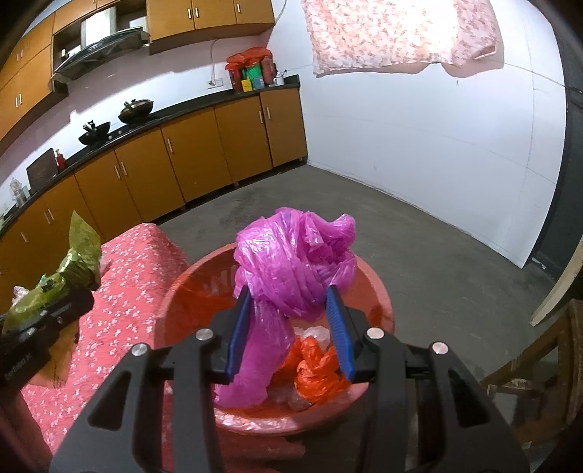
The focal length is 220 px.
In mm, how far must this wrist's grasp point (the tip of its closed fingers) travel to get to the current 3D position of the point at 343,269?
35

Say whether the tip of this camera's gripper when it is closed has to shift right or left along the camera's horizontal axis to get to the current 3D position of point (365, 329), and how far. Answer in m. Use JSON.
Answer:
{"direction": "right", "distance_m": 0.029}

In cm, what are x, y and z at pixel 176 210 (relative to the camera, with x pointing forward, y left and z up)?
(167.0, 93.9, 22.2)

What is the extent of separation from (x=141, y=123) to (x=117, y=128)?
14.21 inches

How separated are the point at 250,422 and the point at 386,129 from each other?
1.419 meters

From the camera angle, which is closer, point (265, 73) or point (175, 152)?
point (175, 152)

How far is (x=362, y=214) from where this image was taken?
4.090 ft

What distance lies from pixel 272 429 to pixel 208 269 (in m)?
0.241

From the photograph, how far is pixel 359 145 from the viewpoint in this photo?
55.05 inches

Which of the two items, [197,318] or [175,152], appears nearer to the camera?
[197,318]

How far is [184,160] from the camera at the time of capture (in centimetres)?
144.9

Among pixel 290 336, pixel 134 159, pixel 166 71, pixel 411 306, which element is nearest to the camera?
pixel 290 336

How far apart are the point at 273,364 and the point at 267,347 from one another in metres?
0.010

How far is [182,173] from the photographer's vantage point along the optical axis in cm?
148.3

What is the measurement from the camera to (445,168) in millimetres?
925

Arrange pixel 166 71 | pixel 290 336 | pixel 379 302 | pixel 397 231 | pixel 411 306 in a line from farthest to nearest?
pixel 166 71
pixel 397 231
pixel 411 306
pixel 379 302
pixel 290 336

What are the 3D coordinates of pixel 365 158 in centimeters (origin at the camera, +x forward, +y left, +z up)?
(141.1, -51.2, 54.2)

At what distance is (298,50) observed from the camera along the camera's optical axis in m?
1.344

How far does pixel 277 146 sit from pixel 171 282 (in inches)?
65.94

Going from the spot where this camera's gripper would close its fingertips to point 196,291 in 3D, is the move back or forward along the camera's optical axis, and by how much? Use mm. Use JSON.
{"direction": "forward", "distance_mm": 167}

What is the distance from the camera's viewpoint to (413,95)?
2.841 feet

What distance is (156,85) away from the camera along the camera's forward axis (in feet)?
4.599

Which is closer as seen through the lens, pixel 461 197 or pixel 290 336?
pixel 290 336

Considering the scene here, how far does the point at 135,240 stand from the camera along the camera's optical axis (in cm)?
41.4

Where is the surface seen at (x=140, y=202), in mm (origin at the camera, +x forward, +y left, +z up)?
(1391, 1123, 264)

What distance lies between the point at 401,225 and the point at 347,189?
0.541m

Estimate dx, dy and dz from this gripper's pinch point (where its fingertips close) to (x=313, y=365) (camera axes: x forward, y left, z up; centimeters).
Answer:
(15.7, -3.3, -14.9)
